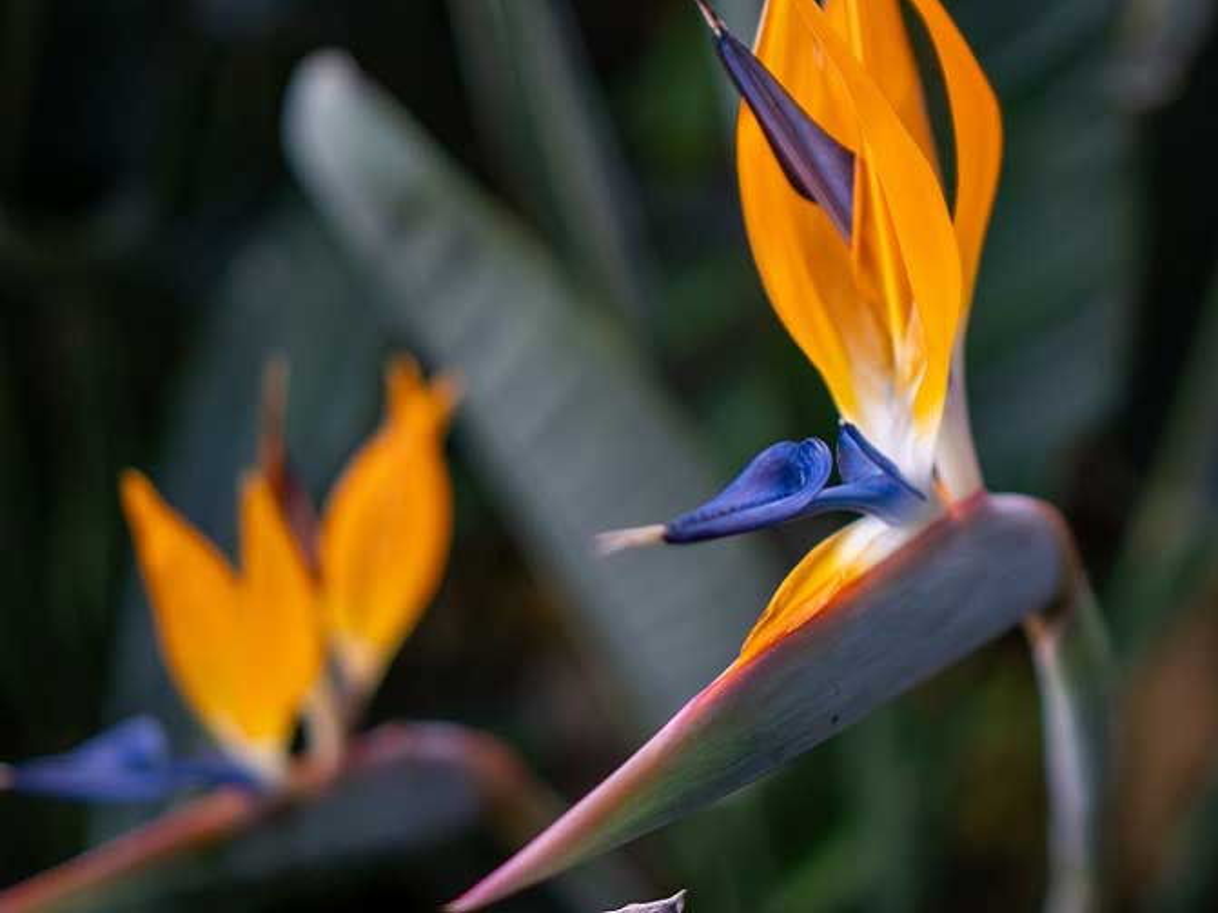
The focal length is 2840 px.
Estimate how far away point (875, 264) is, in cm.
54.8
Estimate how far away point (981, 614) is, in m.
0.55
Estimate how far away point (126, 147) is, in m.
1.04
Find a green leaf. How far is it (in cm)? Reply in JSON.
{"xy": [536, 391], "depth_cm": 78.5}
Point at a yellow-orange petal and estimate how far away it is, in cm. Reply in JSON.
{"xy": [788, 216], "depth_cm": 55.2}
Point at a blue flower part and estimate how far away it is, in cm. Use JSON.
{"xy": [759, 494], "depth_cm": 52.1}
